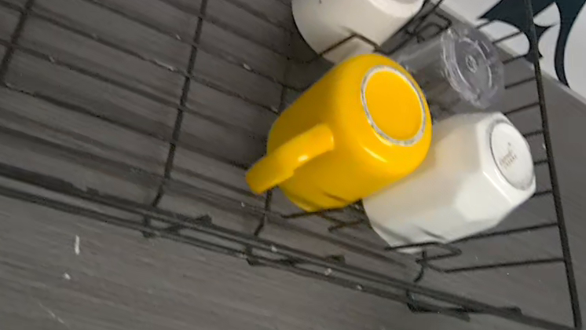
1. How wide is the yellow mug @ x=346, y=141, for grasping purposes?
75 millimeters
